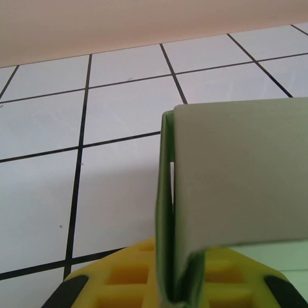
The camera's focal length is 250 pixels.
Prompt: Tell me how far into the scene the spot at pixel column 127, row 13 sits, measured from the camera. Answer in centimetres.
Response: 36.7cm

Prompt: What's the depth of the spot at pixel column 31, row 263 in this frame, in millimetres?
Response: 149mm

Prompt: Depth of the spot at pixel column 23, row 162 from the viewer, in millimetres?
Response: 215mm

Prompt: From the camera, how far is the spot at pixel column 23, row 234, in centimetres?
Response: 16.4cm

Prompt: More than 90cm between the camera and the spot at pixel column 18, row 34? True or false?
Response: false

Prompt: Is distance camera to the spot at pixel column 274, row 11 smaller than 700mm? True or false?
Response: true

